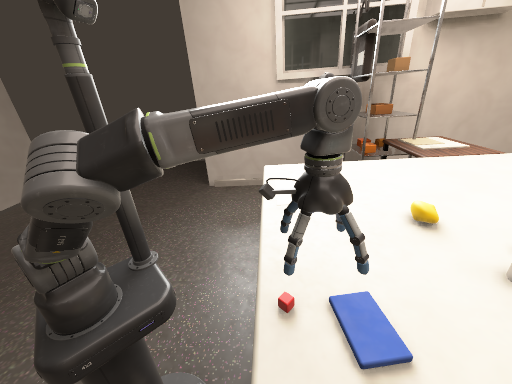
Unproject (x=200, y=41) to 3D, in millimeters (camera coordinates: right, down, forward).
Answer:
(-693, -1878, 2755)

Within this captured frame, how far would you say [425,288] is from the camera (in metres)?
0.55

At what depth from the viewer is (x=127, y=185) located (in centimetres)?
29.5

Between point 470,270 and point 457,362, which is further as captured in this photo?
point 470,270

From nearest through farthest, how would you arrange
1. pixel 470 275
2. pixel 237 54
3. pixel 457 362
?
pixel 457 362, pixel 470 275, pixel 237 54

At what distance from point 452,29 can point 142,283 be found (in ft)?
12.85

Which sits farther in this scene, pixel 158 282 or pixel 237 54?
pixel 237 54

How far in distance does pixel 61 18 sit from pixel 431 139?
2.83 meters

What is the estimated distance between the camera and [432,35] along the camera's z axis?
2613 millimetres

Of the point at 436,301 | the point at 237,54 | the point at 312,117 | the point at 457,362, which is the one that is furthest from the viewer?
the point at 237,54

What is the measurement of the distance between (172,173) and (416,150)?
12.574 feet

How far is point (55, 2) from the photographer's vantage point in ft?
1.35

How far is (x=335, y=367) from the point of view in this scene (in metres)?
0.41

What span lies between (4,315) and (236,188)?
2.53 meters

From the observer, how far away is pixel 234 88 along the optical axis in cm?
295.6

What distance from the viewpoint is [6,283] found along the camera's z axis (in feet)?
6.10

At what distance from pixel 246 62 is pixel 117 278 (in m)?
2.90

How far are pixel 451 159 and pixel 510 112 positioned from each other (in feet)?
8.94

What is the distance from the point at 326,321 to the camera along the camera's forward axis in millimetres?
489

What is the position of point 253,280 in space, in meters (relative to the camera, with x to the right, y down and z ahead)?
(-0.019, 0.685, 1.708)

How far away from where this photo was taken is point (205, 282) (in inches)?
67.79

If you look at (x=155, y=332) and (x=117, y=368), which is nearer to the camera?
(x=117, y=368)

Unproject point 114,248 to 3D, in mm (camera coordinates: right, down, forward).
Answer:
(-1413, 564, 2204)
